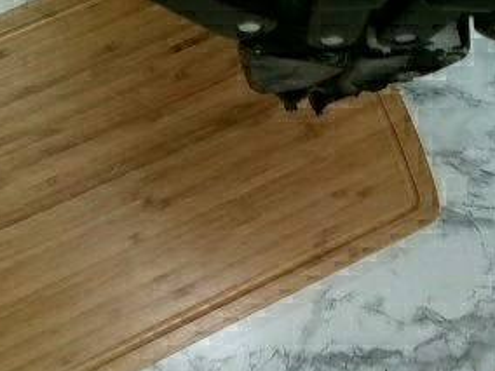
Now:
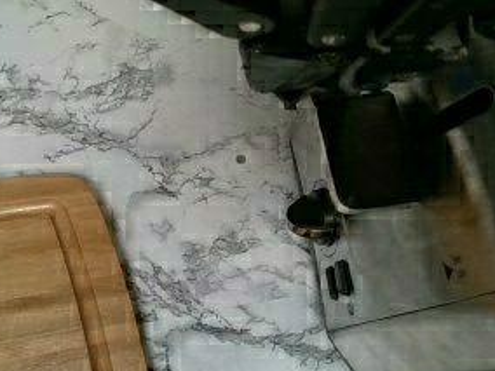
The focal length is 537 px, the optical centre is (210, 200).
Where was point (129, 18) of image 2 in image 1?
out of view
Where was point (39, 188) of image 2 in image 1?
out of view
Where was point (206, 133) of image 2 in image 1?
out of view
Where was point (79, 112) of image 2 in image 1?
out of view
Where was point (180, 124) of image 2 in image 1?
out of view
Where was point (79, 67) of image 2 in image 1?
out of view
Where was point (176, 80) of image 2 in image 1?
out of view
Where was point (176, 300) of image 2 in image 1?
out of view
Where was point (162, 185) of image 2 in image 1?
out of view
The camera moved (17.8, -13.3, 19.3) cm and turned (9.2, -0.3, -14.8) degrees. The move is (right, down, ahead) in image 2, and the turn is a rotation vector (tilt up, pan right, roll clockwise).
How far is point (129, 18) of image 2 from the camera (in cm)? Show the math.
In image 1: out of view, so can't triangulate
Estimated depth ≈ 34.7 cm
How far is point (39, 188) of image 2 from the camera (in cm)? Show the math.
In image 1: out of view, so can't triangulate
Estimated depth ≈ 28.6 cm
